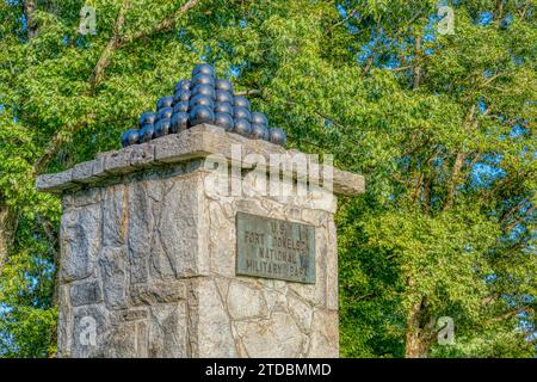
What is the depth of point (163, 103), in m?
6.799
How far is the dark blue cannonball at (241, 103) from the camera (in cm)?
678.3
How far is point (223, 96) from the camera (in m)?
6.625
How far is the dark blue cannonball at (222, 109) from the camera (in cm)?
650.8
